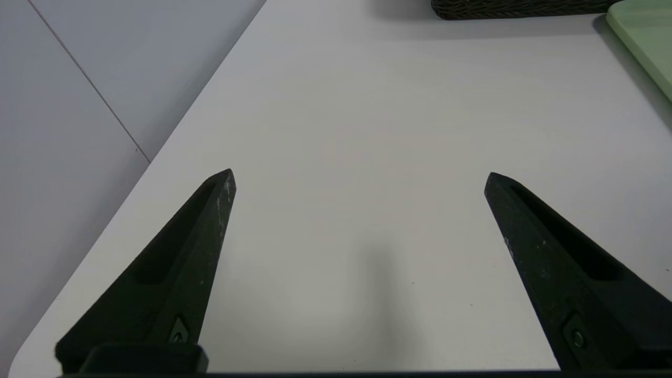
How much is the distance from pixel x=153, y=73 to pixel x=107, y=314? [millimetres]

311 mm or so.

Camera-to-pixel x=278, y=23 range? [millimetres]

It's about 469 mm away.

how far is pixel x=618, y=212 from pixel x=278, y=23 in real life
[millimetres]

Best guess: 441 mm.

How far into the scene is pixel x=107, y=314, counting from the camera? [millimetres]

Its depth is about 66 mm.

